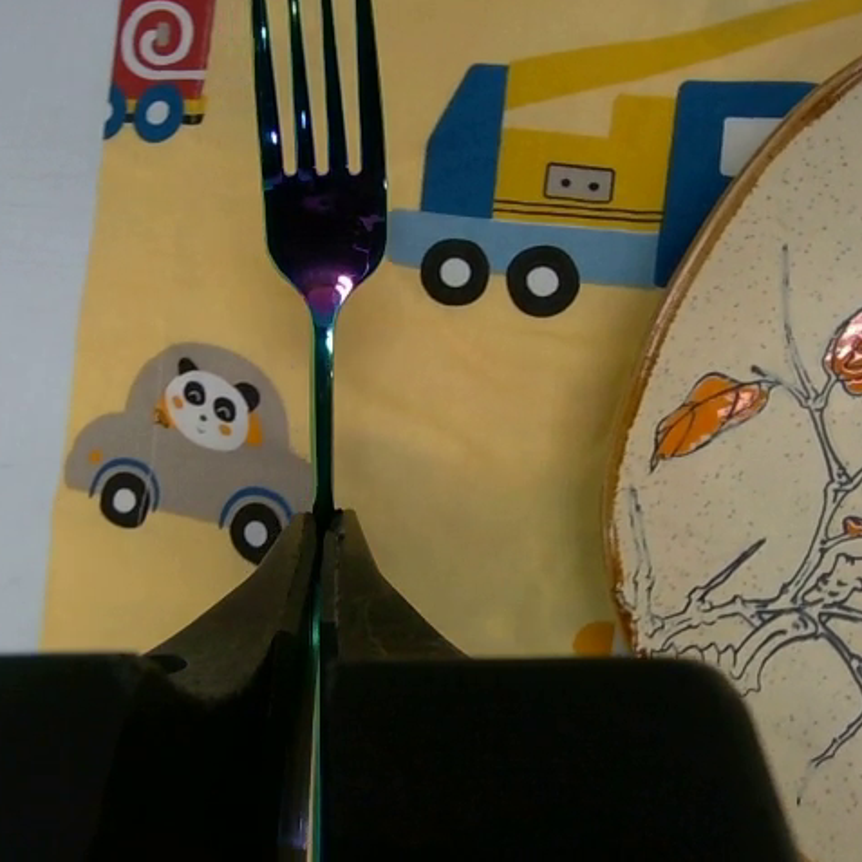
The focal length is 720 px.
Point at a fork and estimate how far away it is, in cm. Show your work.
Position in the image: (322, 215)
Endpoints: (275, 264), (381, 256)
Size in the image = √((381 - 275)² + (264 - 256)²) = 106 px
Actual size ≈ 2.0 cm
Depth = focal length · actual size / size in the image = 720 · 2.0 / 106 = 13.6 cm
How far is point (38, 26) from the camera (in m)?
0.23
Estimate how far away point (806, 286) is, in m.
0.16
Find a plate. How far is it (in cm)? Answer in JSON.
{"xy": [768, 492], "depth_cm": 16.0}
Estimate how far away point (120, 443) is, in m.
0.22
